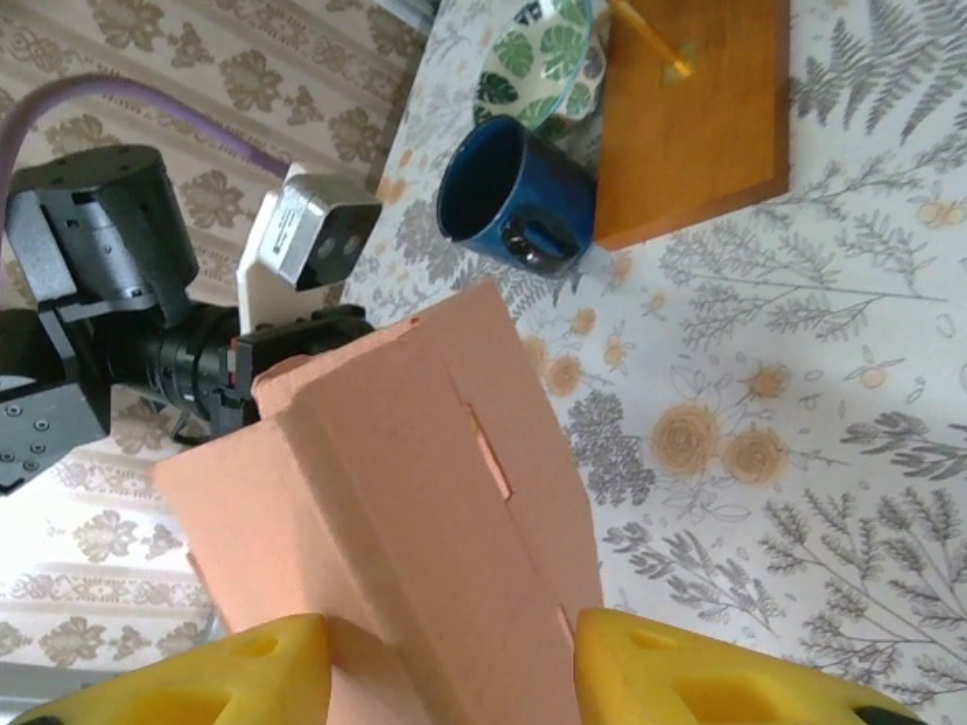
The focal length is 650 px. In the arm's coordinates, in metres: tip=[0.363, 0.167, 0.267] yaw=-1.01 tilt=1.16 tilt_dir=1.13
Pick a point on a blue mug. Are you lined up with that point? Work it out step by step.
Blue mug: at (519, 196)
Where the gripper would land if lowered vertically: (452, 640)
Offset right in the image ≈ -0.129 m (measured in the arm's xy plane; from this camera angle, the point appears right of the landing spot)
Offset up in the image ≈ 0.272 m
Image right, in the arm's axes = (cos(yaw), sin(yaw)) = (cos(-1.01), sin(-1.01)) = (0.532, -0.847)
Image up, in the arm's axes = (-sin(yaw), cos(yaw)) = (0.847, 0.532)
Move = offset right * image right + offset up * image up = -0.129 * (0.532, -0.847) + 0.272 * (0.847, 0.532) = (0.162, 0.254) m
Goal = tip + move = (0.363, 0.167) + (0.162, 0.254) = (0.525, 0.421) m
Distance to move = sqrt(0.162^2 + 0.254^2) = 0.301 m
Lined up (within 0.02 m)? 0.301 >= 0.02, so no
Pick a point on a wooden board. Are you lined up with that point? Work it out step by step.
Wooden board: at (696, 99)
Where the gripper would land if lowered vertically: (452, 640)
Offset right in the image ≈ -0.036 m (measured in the arm's xy plane; from this camera angle, the point appears right of the landing spot)
Offset up in the image ≈ 0.315 m
Image right, in the arm's axes = (cos(yaw), sin(yaw)) = (cos(-1.01), sin(-1.01)) = (0.532, -0.847)
Image up, in the arm's axes = (-sin(yaw), cos(yaw)) = (0.847, 0.532)
Move = offset right * image right + offset up * image up = -0.036 * (0.532, -0.847) + 0.315 * (0.847, 0.532) = (0.248, 0.198) m
Goal = tip + move = (0.363, 0.167) + (0.248, 0.198) = (0.611, 0.365) m
Distance to move = sqrt(0.248^2 + 0.198^2) = 0.317 m
Lined up (within 0.02 m)? 0.317 >= 0.02, so no
